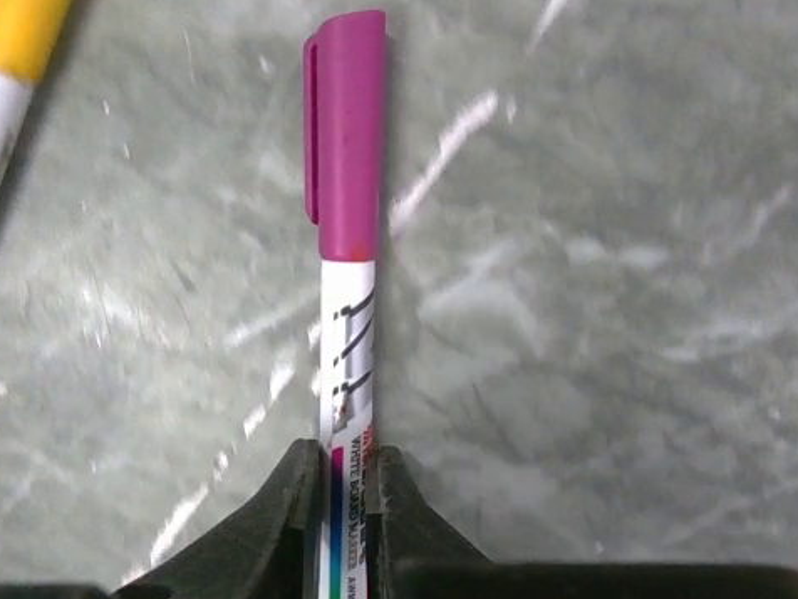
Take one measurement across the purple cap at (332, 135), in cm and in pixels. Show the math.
Actual size: about 1.5 cm
Edges: (304, 135), (383, 135)
Apparent size = 383 - 304 = 79 px
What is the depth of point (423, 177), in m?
0.136
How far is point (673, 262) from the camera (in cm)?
13.7
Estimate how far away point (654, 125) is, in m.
0.130
